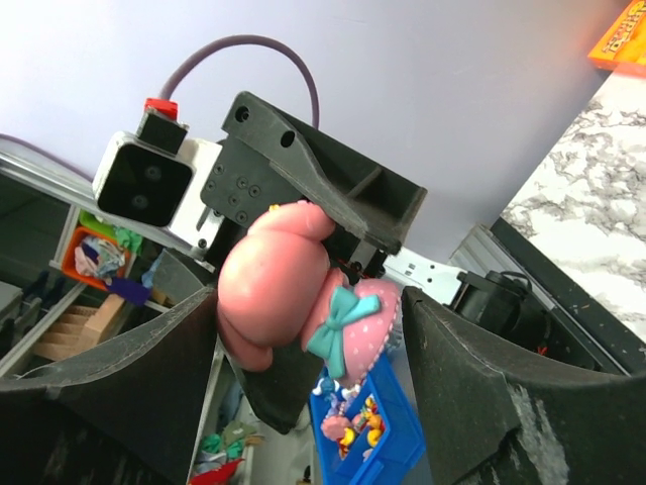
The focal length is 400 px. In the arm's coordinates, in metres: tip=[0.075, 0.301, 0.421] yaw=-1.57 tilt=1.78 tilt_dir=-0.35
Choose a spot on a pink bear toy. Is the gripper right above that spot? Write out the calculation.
Pink bear toy: at (281, 293)
Spot straight below the gripper: right of the picture
Gap right in the picture ≈ 0.010 m, ignoring height (the point only appears left of the landing spot because of the viewpoint)
Gap up in the picture ≈ -0.021 m
Picture right, in the arm's axes = (cos(yaw), sin(yaw)) = (cos(-1.57), sin(-1.57)) = (0.001, -1.000)
Picture up, in the arm's axes = (-sin(yaw), cos(yaw)) = (1.000, 0.001)
Move = gap right · picture right + gap up · picture up = 0.010 · (0.001, -1.000) + (-0.021) · (1.000, 0.001) = (-0.021, -0.010) m
New position = tip + move = (0.075, 0.301) + (-0.021, -0.010) = (0.054, 0.291) m
Distance to move = √((-0.021)² + (-0.010)²) = 0.023 m
Lined up (within 0.02 m)? 0.023 ≥ 0.02, so no
